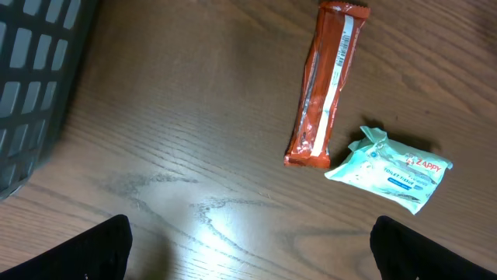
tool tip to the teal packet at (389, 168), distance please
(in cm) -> My estimate: 24.1 centimetres.
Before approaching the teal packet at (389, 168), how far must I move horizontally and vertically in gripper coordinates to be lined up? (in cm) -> Shift 15.5 centimetres right and 7.9 centimetres down.
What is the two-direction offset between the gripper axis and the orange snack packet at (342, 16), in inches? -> You'd move 3.7 inches right and 2.9 inches up.
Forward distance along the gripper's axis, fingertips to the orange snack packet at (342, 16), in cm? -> Approx. 21.1 centimetres.
